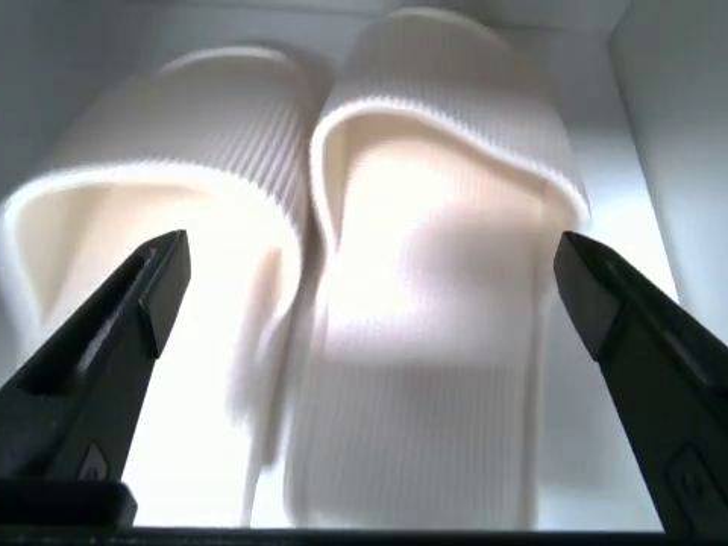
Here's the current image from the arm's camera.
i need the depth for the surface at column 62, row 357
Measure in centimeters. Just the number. 7.7
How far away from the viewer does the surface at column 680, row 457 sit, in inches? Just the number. 3.3
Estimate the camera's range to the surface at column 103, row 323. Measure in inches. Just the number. 3.3
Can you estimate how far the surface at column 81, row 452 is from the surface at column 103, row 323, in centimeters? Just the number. 2.3
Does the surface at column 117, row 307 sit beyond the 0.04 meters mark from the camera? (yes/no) yes
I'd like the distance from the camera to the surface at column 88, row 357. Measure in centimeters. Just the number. 7.8
